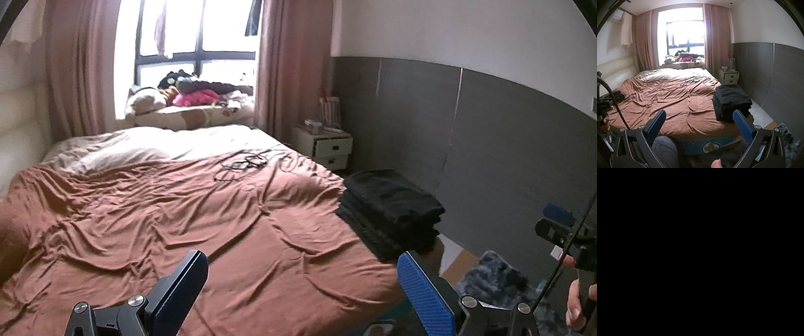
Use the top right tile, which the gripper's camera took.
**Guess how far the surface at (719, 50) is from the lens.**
60.9 in.

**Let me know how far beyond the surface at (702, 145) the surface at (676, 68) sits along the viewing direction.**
45.3 in.

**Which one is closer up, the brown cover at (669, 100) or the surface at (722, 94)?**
The surface at (722, 94).

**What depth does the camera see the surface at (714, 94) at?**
24.8 in.

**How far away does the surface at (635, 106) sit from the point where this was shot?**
21.6 in.

